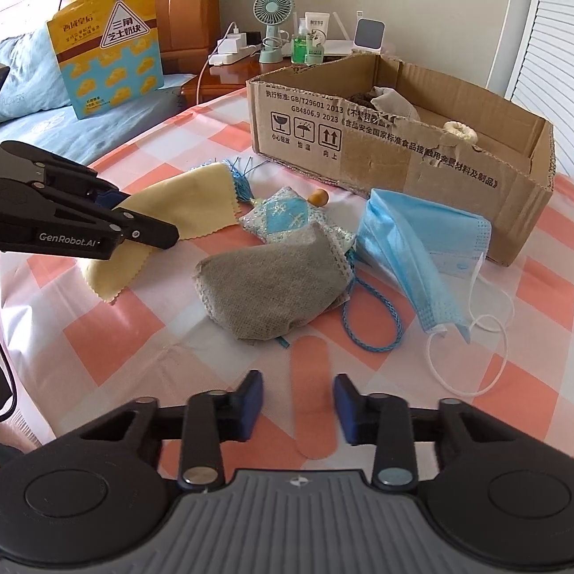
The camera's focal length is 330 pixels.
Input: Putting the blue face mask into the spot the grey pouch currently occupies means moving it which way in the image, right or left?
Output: left
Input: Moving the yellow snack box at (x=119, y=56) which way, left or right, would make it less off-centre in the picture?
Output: right
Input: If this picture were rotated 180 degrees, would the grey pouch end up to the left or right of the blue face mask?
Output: right
